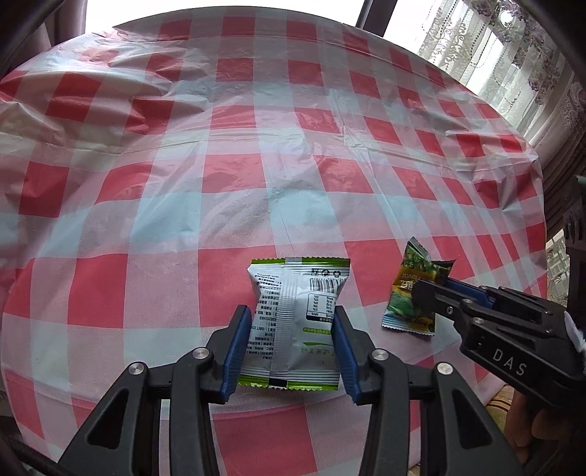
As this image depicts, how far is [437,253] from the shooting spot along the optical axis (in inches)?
7.77

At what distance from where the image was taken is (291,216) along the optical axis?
0.594 feet

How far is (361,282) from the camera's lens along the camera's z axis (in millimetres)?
164

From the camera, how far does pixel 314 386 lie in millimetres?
102

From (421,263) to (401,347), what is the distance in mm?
64

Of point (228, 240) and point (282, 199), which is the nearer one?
point (228, 240)

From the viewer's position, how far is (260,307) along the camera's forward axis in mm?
108

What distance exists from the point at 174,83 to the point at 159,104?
0.173 ft

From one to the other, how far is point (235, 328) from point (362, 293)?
10.2 cm

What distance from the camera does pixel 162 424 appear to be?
0.088 m

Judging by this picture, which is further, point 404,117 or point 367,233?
point 404,117

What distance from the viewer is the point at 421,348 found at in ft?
0.477

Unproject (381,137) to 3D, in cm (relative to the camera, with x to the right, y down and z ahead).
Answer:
(13.7, -17.2, 28.5)

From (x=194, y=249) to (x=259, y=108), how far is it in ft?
0.724

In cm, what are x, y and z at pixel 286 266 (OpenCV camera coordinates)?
(-0.1, 0.7, 12.6)

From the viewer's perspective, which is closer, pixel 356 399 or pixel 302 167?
pixel 356 399

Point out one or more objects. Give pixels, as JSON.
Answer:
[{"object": "window", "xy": [494, 55]}]

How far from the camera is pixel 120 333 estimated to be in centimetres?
11.1
